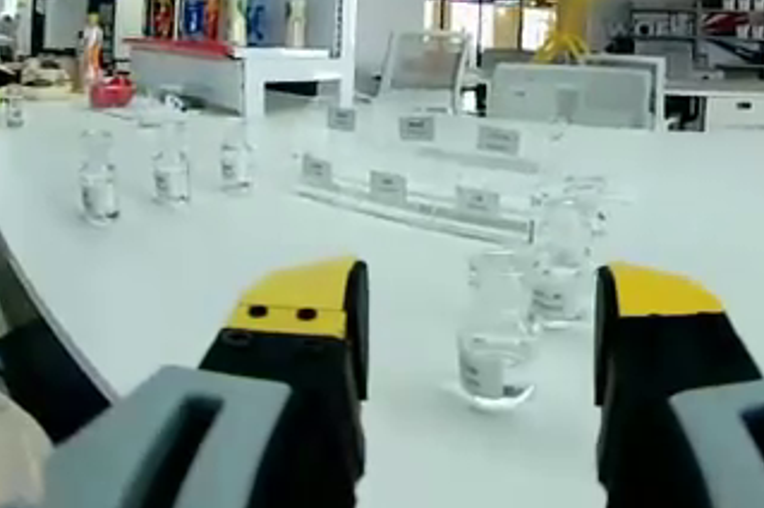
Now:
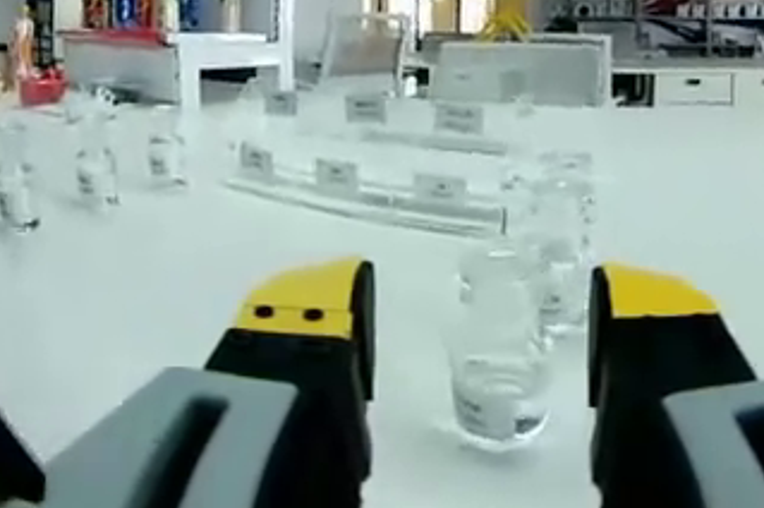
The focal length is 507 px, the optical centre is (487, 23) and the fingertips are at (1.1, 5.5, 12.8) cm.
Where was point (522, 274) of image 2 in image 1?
[518, 267]
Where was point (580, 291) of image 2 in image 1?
[582, 290]
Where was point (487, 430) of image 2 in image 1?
[484, 391]
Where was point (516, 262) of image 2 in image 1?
[514, 258]
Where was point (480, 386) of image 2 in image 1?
[481, 357]
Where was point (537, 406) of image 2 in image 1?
[526, 376]
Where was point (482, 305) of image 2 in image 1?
[485, 292]
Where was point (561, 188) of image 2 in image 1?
[568, 204]
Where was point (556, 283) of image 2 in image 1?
[558, 284]
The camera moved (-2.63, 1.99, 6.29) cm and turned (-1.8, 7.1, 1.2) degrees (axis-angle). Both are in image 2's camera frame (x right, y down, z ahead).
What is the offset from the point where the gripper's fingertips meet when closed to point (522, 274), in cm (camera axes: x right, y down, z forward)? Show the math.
Match in image 1: (518, 267)
Lens distortion: large, but it mostly cancels out here
Without the rotation = (518, 267) rotated by (1.8, -7.1, -1.2) degrees = (460, 248)
Parallax in x = 460 - 522 = -62 px
Pixels from centre = 460 - 487 = -27 px
Depth = (focal length * move right - pixels from centre * move ahead) / parallax = (507 * (-2.63) - (-27) * 6.29) / (-62) = (-1333.41 - (-169.83)) / (-62) = -1163.58 / (-62) = 18.8 cm
Right of the camera ≈ 1.4 cm
Down from the camera ≈ 10.3 cm
From the fingertips = (right, down, depth) - fingertips = (1.4, 10.3, 18.8) - (1.1, 5.5, 12.8) = (0.3, 4.8, 6.0) cm
Between the fingers? no
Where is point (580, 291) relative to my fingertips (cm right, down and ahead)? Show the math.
Match in image 1: (582, 290)
Lens distortion: large, but it mostly cancels out here
Without the rotation = (582, 290) rotated by (1.8, -7.1, -1.2) degrees = (522, 265)
Parallax in x = 522 - 580 = -58 px
Pixels from centre = 522 - 487 = 35 px
Depth = (focal length * move right - pixels from centre * move ahead) / parallax = (507 * (-2.63) - 35 * 6.29) / (-58) = (-1333.41 - 220.15) / (-58) = -1553.56 / (-58) = 26.8 cm
Right of the camera ≈ 5.6 cm
Down from the camera ≈ 16.0 cm
From the fingertips = (right, down, depth) - fingertips = (5.6, 16.0, 26.8) - (1.1, 5.5, 12.8) = (4.5, 10.5, 14.0) cm
Between the fingers? no
